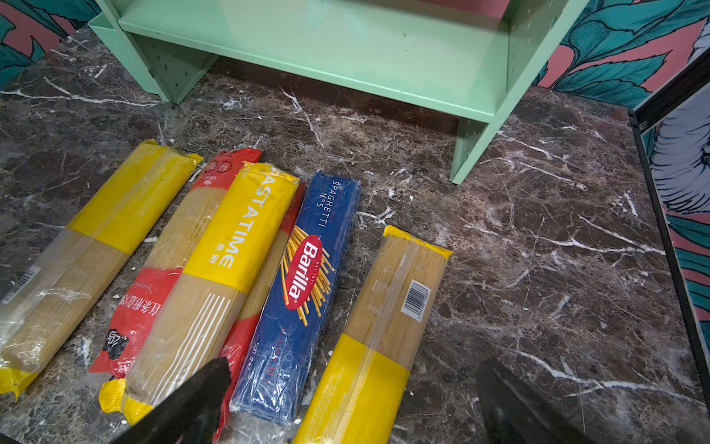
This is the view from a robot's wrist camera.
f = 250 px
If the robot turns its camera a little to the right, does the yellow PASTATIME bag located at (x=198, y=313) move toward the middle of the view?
no

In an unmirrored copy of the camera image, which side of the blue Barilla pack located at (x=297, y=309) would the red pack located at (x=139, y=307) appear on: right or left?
left

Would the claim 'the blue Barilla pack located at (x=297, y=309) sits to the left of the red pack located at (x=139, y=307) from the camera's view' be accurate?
no

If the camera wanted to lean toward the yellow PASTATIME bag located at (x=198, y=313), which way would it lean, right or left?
left

